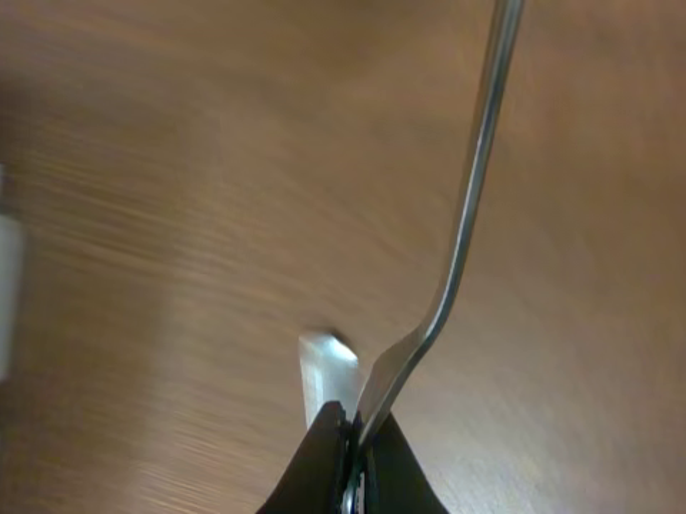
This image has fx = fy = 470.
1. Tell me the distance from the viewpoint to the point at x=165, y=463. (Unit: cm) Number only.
22.3
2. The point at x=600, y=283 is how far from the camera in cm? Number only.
19.2
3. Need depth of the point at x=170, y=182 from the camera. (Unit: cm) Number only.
21.3
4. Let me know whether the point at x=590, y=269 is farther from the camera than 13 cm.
yes
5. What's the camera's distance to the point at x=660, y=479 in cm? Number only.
19.5
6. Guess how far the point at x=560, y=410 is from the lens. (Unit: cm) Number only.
19.8
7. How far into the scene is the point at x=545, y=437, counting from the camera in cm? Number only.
20.0
